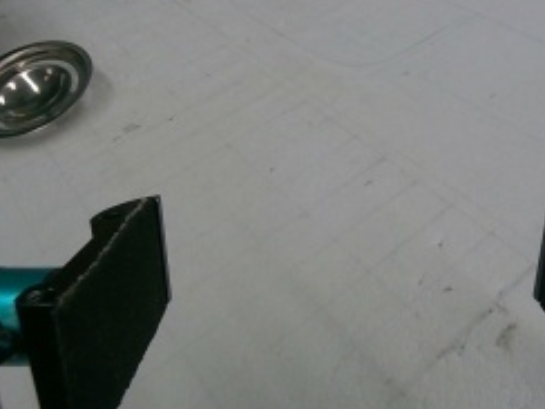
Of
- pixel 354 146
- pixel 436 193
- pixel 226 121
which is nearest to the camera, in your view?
pixel 436 193

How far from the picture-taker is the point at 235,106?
0.844 feet

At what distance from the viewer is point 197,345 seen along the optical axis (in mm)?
171

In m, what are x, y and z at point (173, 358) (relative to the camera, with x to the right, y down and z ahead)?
(-0.034, 0.053, 0.169)

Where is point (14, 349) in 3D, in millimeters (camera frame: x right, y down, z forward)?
(-36, 20, 69)

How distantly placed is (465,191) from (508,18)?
5.80 inches

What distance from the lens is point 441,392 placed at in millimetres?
149

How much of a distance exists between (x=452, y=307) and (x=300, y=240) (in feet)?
0.21

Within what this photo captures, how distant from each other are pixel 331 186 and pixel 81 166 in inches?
4.81

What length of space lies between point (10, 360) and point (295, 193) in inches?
5.97

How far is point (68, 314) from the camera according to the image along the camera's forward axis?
0.07 meters

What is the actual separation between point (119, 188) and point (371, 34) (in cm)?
17.2

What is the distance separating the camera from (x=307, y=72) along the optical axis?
27.0cm

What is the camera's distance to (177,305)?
182mm

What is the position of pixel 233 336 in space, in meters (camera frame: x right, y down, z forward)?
(-0.013, 0.046, 0.171)

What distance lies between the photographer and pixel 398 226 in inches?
7.58

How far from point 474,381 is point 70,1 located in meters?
0.37

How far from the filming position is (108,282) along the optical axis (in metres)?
0.08

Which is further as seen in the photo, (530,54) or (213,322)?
(530,54)

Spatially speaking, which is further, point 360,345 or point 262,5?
point 262,5

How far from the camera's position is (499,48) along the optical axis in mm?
265

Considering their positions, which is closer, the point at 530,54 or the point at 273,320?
the point at 273,320

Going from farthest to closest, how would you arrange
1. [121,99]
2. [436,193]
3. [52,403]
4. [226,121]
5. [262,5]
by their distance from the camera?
1. [262,5]
2. [121,99]
3. [226,121]
4. [436,193]
5. [52,403]
